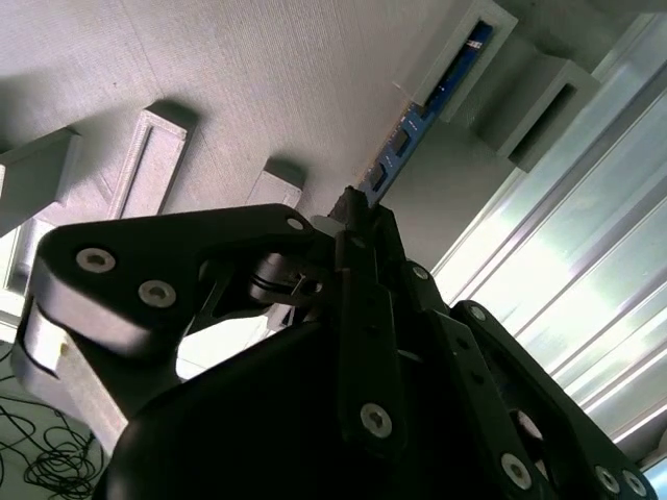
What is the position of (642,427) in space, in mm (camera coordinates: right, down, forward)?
(198, 115, 261)

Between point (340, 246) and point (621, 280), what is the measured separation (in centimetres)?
17.0

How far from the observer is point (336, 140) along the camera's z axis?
163mm

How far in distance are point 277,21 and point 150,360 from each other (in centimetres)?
12.2

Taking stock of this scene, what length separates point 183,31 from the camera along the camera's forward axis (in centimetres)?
14.3

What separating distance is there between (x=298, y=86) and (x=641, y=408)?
0.279m

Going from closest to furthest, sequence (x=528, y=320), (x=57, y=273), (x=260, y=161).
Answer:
(x=57, y=273) → (x=260, y=161) → (x=528, y=320)

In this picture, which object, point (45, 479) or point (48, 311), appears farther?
point (45, 479)

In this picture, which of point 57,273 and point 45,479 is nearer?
point 57,273

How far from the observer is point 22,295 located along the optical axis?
8.27 inches

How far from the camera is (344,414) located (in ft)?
0.207

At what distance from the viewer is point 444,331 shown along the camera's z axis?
0.305ft

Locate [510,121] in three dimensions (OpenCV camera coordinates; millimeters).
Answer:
(62, -44, 143)

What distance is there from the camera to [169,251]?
8.3 centimetres

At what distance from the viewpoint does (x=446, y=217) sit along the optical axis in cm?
18.0

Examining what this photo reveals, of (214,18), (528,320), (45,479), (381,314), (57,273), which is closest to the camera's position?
(57,273)

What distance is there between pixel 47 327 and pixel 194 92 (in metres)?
0.109

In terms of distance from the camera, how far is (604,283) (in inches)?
8.10

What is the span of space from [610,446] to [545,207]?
0.397ft

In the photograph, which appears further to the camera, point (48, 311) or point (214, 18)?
point (214, 18)

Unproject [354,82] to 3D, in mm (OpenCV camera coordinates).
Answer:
(8, -61, 152)

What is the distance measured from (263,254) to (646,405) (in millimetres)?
276

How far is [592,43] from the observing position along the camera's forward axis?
0.477ft
